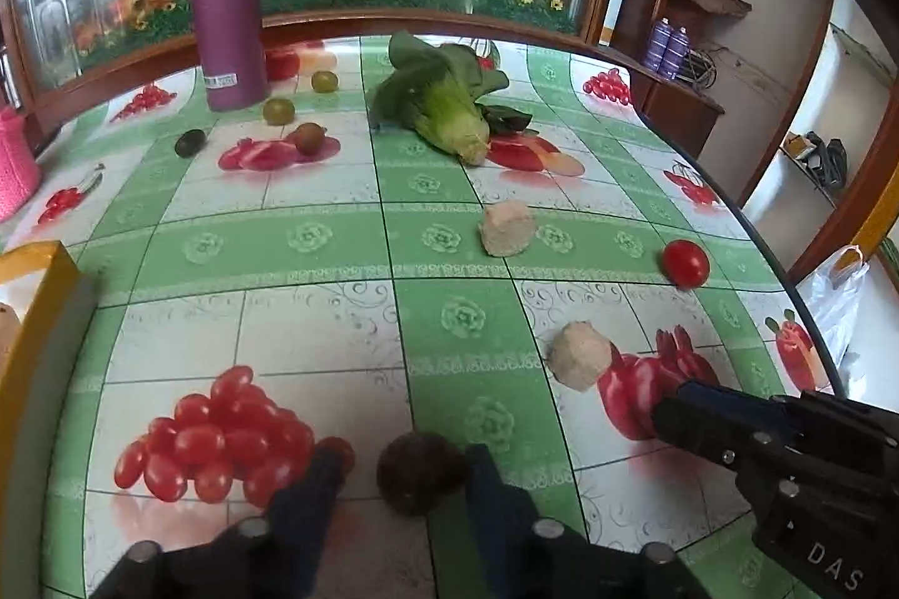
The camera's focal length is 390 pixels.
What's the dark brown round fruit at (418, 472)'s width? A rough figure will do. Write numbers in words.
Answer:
One inch
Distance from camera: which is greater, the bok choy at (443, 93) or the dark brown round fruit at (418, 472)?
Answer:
The bok choy
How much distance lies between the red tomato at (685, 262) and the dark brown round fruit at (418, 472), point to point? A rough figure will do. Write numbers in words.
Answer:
Eight inches
